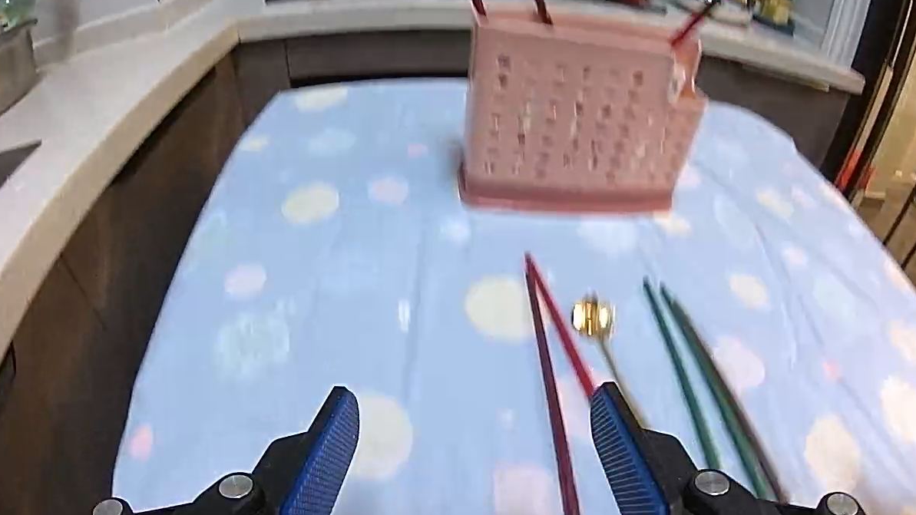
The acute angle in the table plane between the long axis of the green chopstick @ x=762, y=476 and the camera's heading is 15 degrees.
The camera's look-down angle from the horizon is 43 degrees.
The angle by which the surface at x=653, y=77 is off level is 88 degrees.
